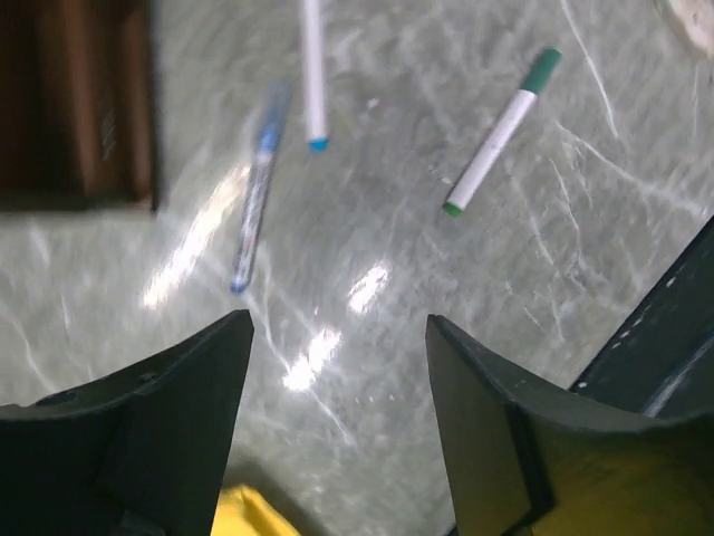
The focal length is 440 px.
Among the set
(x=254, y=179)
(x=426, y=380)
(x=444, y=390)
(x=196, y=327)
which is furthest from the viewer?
(x=426, y=380)

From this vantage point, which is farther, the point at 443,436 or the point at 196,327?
the point at 196,327

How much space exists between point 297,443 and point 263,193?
187mm

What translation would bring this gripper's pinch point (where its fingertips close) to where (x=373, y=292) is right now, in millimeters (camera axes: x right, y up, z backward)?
(18, 3, -159)

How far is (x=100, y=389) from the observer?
81mm

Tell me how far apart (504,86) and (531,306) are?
15.7 cm

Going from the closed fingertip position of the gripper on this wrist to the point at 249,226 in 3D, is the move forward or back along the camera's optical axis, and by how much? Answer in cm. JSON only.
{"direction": "forward", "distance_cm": 13.1}

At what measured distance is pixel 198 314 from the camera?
29.6 centimetres

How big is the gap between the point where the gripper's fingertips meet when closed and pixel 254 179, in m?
0.159

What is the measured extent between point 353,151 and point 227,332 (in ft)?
0.624

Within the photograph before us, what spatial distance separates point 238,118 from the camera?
0.891 ft

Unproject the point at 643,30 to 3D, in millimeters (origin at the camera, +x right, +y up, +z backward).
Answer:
(192, 161, -289)

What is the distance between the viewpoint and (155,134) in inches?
10.54

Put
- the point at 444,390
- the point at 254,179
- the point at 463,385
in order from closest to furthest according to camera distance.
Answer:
the point at 463,385 → the point at 444,390 → the point at 254,179

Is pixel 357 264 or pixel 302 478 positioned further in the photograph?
pixel 302 478

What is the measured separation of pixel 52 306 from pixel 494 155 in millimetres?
307

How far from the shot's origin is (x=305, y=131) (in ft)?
0.912

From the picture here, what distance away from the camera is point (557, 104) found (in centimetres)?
29.3

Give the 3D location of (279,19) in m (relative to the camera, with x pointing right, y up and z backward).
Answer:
(-0.046, 0.152, -0.261)

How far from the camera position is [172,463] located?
0.088 meters

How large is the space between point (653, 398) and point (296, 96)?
361mm

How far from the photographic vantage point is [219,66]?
0.263 m

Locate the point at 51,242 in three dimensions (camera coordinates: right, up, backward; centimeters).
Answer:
(-19.3, 1.8, -27.4)

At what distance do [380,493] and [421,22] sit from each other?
34.2cm

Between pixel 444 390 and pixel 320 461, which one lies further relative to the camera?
pixel 320 461

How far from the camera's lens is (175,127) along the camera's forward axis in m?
0.268

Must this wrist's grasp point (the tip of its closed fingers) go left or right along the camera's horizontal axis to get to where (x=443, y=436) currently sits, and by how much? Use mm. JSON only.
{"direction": "right", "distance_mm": 31}
